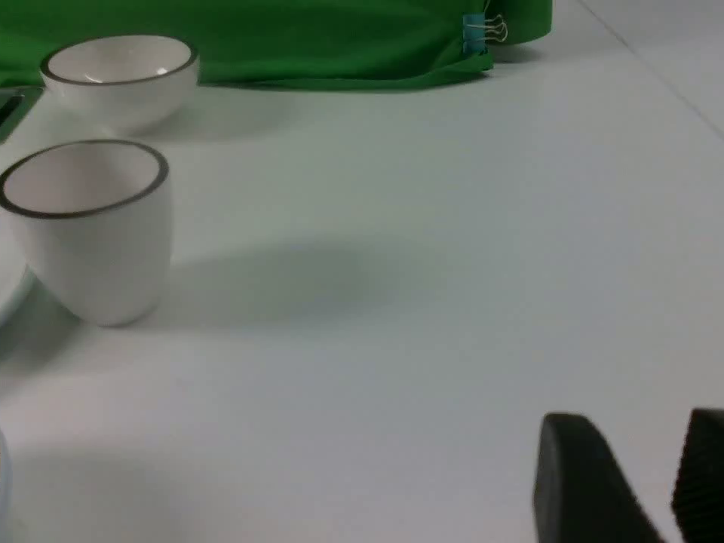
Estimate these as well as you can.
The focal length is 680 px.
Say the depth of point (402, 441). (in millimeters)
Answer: ~302 millimeters
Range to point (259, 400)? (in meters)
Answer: ~0.324 meters
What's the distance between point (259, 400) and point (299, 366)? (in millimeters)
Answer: ~28 millimeters
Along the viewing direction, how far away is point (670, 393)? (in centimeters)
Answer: ~32.2 centimeters
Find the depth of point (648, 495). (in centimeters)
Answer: ~27.6 centimeters
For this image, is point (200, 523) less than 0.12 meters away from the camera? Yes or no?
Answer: No
